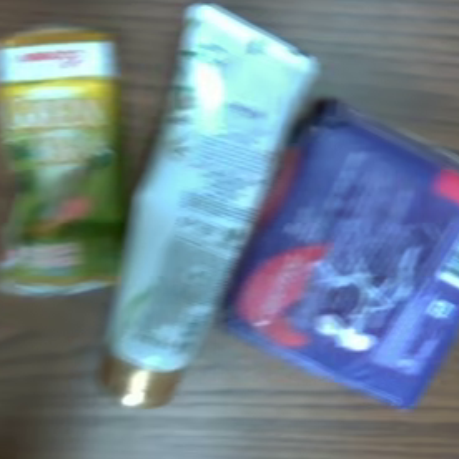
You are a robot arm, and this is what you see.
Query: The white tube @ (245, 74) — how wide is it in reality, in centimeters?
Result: 6.3
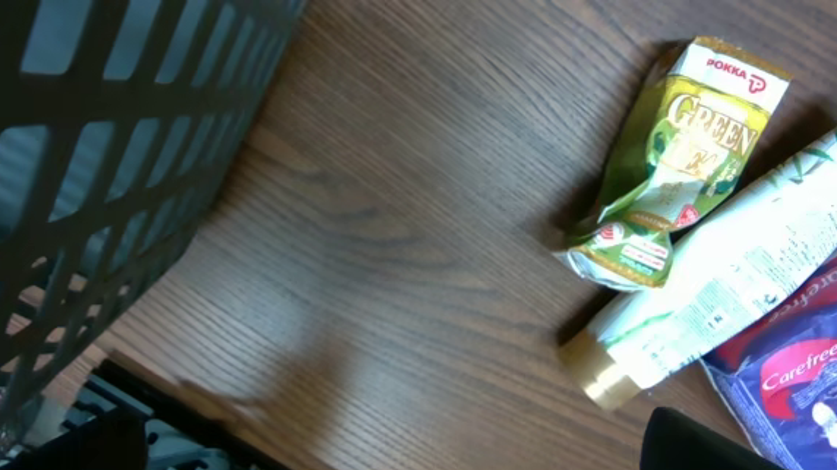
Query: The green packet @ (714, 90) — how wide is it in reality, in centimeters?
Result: 6.1
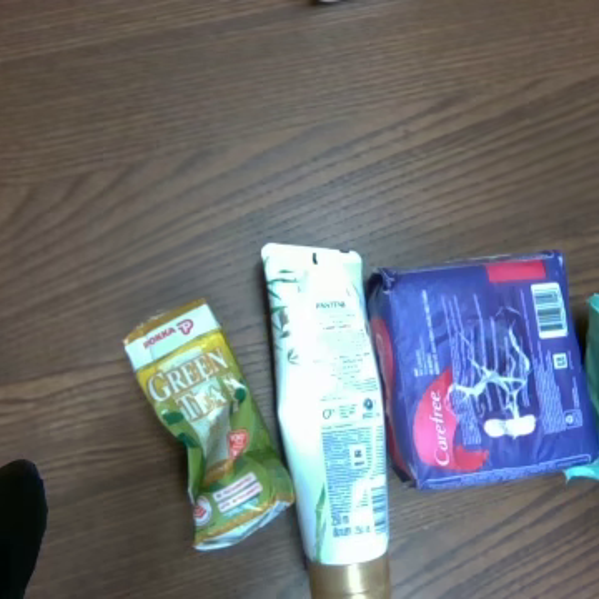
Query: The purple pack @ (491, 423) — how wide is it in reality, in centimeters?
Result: 11.8
